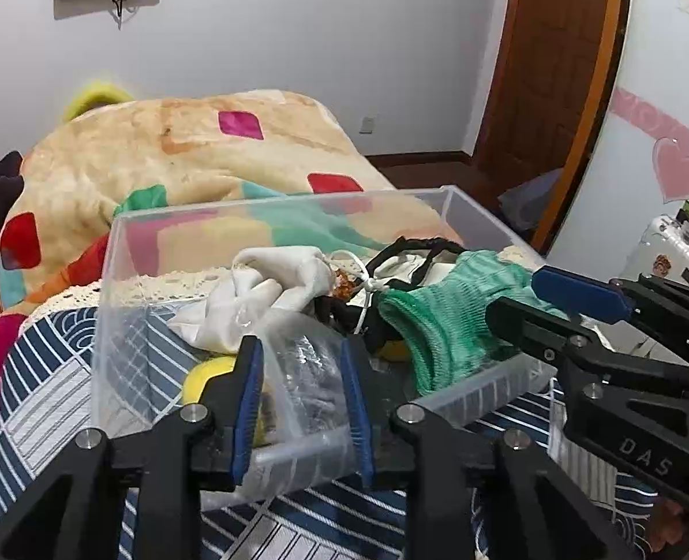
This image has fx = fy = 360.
<question>Range to the wooden door in cm?</question>
<answer>132.1 centimetres</answer>
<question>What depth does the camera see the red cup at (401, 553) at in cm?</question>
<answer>red cup not visible</answer>
<question>what is distance of the white cloth at (269, 288) to the camera
I need it in cm.</question>
<answer>17.3 centimetres</answer>
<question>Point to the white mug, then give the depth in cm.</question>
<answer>not in view</answer>
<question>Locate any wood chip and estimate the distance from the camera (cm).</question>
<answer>no wood chip visible</answer>
